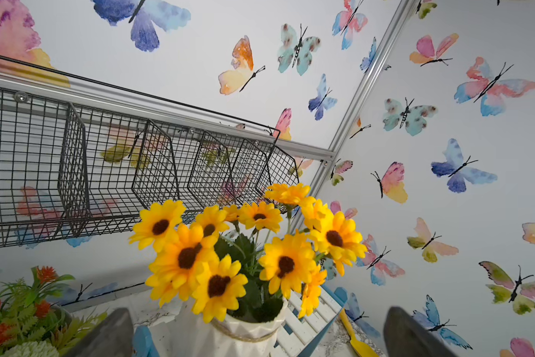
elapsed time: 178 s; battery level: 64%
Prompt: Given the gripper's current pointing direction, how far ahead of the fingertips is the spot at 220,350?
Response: 56 mm

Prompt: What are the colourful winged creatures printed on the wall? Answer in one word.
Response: Butterflies

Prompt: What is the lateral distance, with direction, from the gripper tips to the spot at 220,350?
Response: 26 mm to the left

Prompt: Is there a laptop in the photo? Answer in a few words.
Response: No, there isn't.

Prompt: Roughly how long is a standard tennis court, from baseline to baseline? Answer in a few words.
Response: About 24 metres

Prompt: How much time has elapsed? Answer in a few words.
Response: 178 seconds

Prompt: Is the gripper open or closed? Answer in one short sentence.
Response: The gripper is open.

